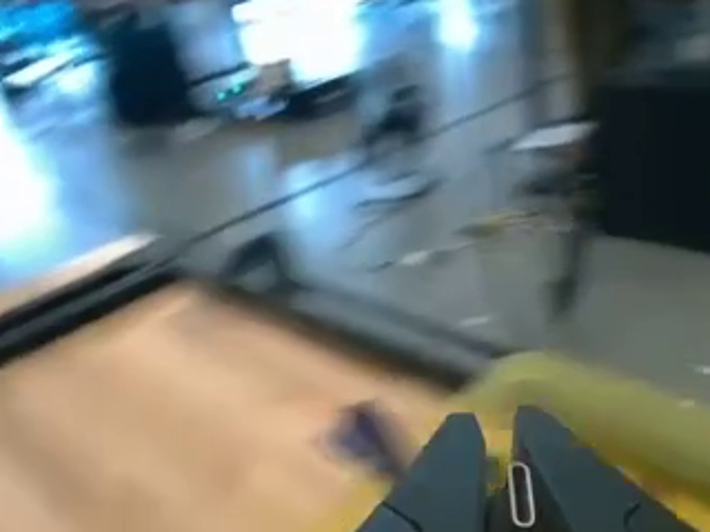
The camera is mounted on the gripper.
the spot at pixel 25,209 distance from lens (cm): 399
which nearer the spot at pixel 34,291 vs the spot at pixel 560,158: spot at pixel 34,291
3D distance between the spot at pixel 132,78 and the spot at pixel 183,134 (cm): 47
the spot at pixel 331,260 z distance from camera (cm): 288
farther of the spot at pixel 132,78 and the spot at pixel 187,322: spot at pixel 132,78
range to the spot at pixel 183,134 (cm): 487
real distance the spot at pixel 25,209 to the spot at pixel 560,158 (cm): 277
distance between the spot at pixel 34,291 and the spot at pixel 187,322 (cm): 22
